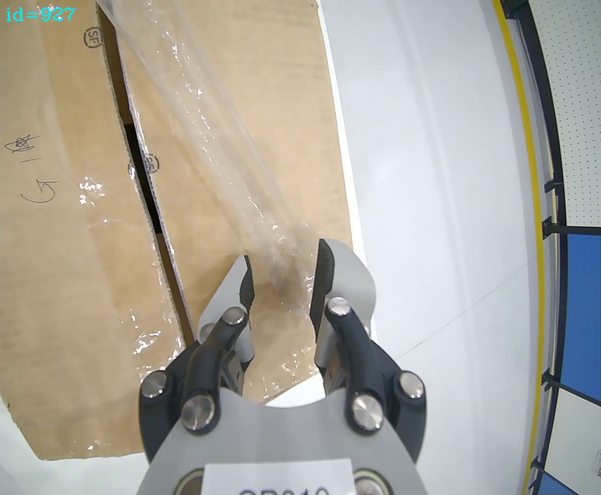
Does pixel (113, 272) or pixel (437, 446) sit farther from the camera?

pixel (437, 446)

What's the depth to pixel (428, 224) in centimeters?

119.8

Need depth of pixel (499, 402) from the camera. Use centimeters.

161.1

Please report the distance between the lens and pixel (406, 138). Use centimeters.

110.3

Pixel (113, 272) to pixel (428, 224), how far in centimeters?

137.0

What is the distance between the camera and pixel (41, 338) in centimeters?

11.1

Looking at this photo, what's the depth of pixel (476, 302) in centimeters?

138.6

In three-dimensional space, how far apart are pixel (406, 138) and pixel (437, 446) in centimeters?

196.0

